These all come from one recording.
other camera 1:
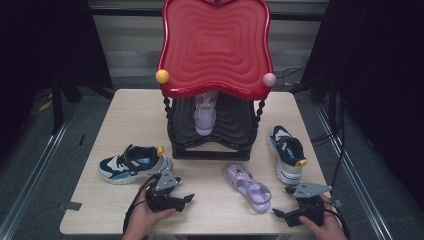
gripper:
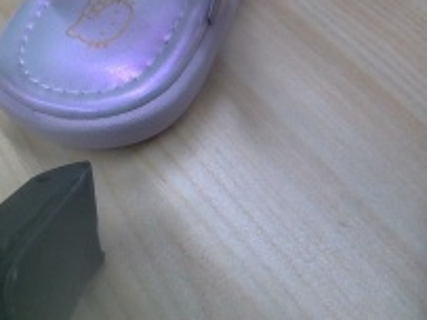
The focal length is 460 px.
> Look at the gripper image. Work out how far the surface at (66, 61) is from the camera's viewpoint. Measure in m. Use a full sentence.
In camera coordinates, the surface at (66, 61) has a depth of 0.114 metres.
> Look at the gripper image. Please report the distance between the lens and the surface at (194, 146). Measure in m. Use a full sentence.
The distance between the camera and the surface at (194, 146) comes out to 0.115 metres.
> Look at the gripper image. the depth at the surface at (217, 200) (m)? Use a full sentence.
The camera is separated from the surface at (217, 200) by 0.108 metres.
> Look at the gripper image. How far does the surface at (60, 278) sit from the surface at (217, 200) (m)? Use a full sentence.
A straight line from the surface at (217, 200) to the surface at (60, 278) would be 0.043 metres long.
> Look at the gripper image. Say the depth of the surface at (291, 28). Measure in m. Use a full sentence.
The surface at (291, 28) sits 0.132 metres from the camera.
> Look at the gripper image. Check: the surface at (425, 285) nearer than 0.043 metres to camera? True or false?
false
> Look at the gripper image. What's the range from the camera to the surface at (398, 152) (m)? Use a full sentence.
From where the picture was taken, the surface at (398, 152) is about 0.110 metres away.
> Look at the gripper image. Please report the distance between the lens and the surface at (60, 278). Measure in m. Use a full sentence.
From the lens, the surface at (60, 278) is about 0.075 metres away.
